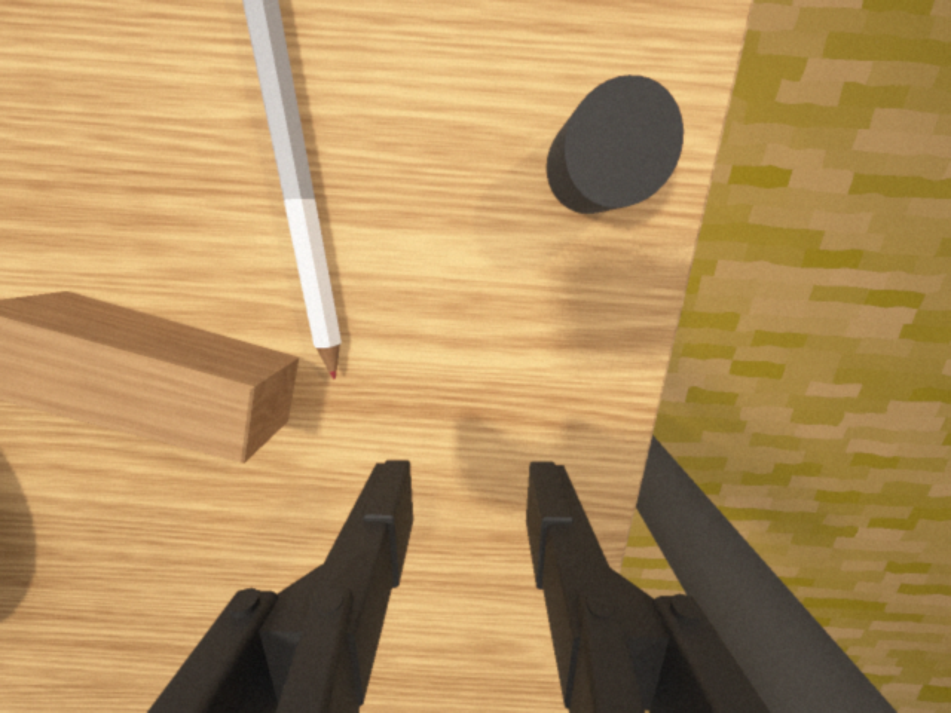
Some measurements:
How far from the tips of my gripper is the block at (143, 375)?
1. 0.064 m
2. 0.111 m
2.
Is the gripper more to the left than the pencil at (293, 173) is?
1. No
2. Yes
1.
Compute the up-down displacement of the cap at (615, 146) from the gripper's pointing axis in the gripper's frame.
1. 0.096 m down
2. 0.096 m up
2.
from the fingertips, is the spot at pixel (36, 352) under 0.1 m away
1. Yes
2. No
2.
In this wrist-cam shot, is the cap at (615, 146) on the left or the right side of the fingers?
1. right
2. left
1.
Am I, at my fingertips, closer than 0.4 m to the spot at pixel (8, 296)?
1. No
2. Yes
2.
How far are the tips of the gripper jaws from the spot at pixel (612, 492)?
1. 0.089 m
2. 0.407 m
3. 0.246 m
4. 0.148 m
1.
